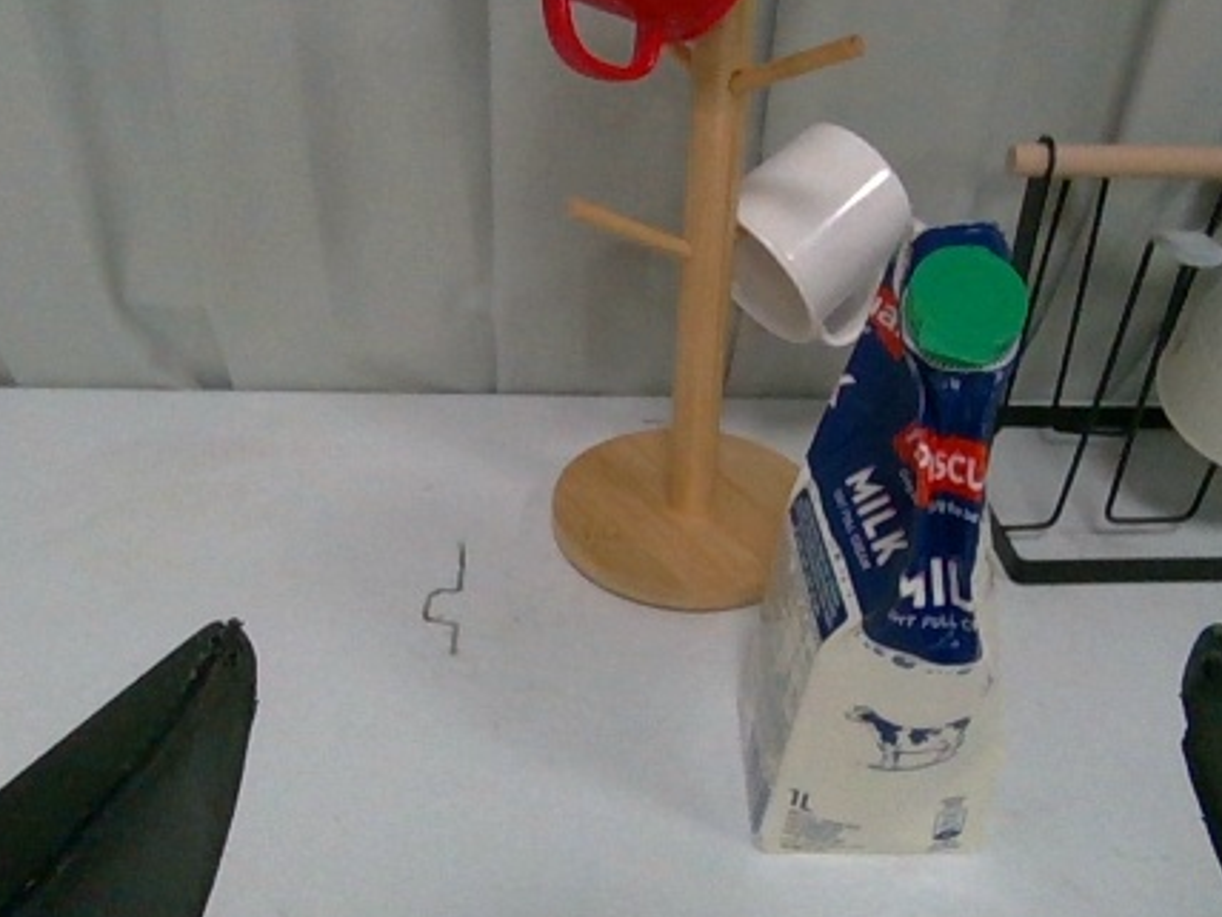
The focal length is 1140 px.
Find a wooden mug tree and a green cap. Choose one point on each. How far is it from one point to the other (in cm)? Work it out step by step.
Wooden mug tree: at (666, 512), depth ≈ 51.8 cm
Green cap: at (966, 292), depth ≈ 29.1 cm
Gap across the image ≈ 10.1 cm
Depth gap = 51.8 − 29.1 = 22.7 cm
Distance = √(gap across the image² + depth gap²) = √(10.1² + 22.7²) = 24.8 cm
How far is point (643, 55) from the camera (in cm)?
38.3
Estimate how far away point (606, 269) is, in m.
0.564
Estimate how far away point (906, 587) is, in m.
0.304
